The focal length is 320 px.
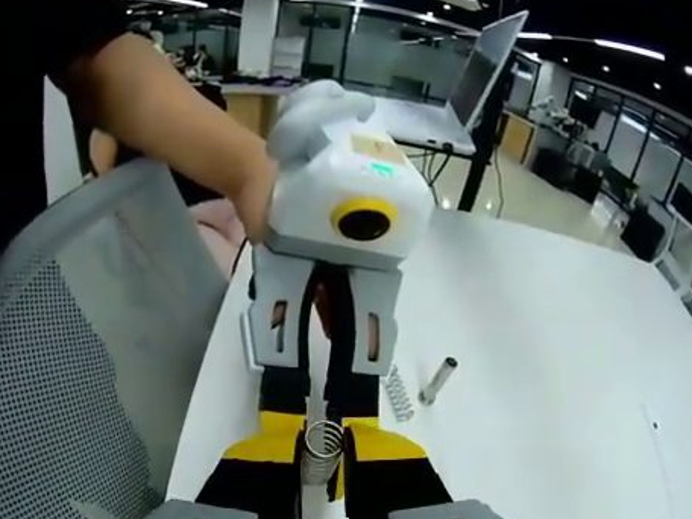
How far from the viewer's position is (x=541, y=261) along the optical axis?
0.523 meters

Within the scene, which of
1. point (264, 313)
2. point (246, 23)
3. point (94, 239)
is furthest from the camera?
point (246, 23)

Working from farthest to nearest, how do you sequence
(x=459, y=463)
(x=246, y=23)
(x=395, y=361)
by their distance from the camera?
(x=246, y=23), (x=395, y=361), (x=459, y=463)

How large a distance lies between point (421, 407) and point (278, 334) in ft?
0.586

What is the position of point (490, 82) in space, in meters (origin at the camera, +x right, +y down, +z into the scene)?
(0.214, -0.258, 0.380)

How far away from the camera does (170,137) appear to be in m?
0.200

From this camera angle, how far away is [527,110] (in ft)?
14.914

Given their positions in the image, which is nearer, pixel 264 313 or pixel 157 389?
pixel 264 313

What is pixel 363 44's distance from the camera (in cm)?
436.6

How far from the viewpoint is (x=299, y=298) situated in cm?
15.9

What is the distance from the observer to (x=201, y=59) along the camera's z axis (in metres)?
4.207

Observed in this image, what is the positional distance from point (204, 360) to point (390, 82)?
538.4cm

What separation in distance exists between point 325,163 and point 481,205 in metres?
2.928

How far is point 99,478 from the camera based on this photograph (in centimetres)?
13.5

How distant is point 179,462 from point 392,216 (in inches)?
8.99

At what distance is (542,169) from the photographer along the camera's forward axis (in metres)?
4.199

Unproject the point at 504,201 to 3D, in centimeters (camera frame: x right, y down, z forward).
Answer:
(163.0, -62.1, 298.2)

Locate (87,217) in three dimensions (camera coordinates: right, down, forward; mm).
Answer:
(-195, -38, 185)

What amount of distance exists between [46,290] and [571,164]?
5505 millimetres

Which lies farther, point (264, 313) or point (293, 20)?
point (293, 20)

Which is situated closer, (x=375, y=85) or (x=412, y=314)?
(x=412, y=314)

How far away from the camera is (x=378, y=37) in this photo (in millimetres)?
4285

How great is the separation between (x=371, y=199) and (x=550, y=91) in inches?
250.13
